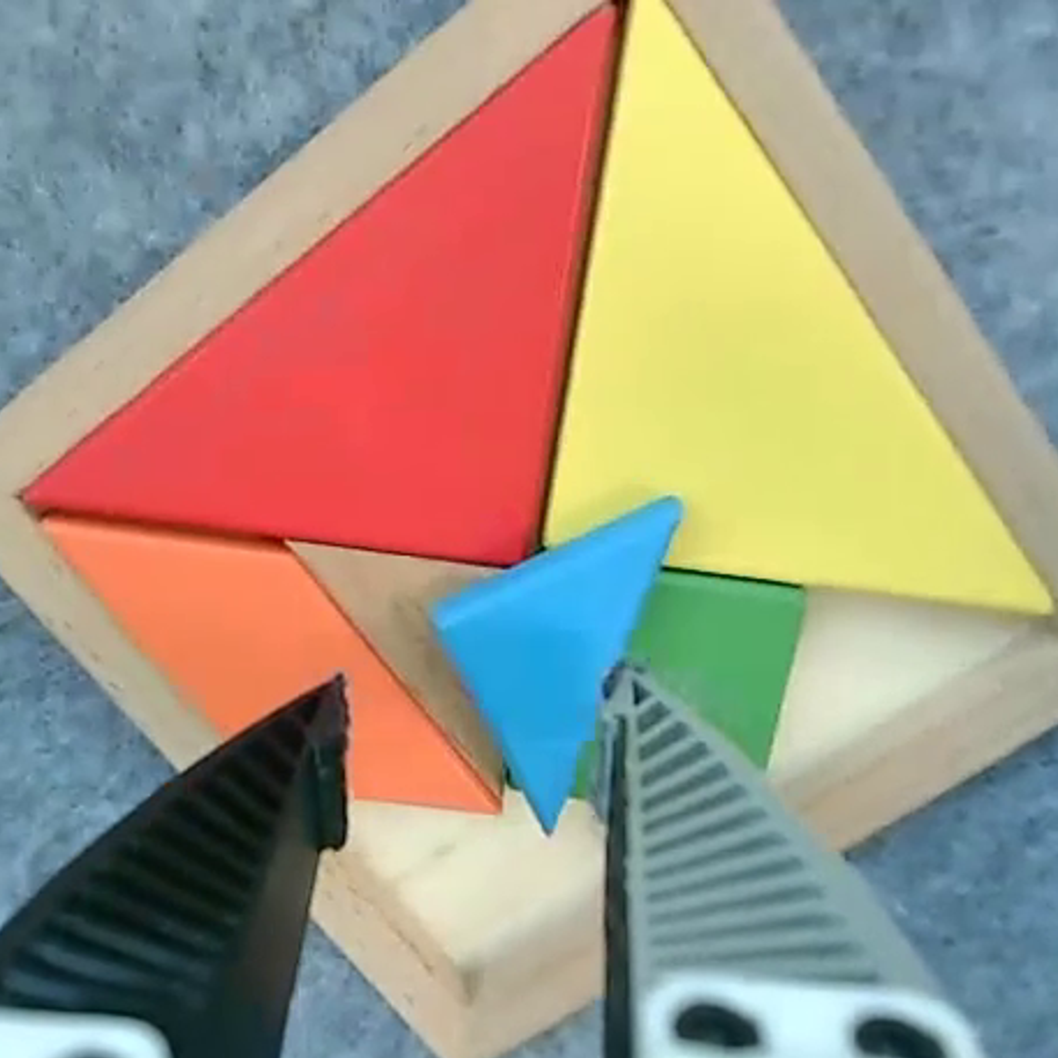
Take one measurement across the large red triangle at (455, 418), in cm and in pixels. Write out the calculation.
Actual span ≈ 4.4 cm
Edges: (315, 251), (538, 517)
Span in the image = √((538 − 315)² + (517 − 251)²) = 347 px
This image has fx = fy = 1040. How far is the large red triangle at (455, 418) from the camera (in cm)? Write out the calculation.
Depth = focal length × actual span ÷ span in the image = 1040 × 4.4 ÷ 347 = 13.2 cm
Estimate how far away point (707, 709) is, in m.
0.145
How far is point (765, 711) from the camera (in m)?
0.144
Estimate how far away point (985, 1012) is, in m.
0.167
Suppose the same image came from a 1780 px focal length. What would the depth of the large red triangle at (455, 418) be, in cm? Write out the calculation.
Depth = focal length × actual span ÷ span in the image = 1780 × 4.4 ÷ 347 = 22.6 cm
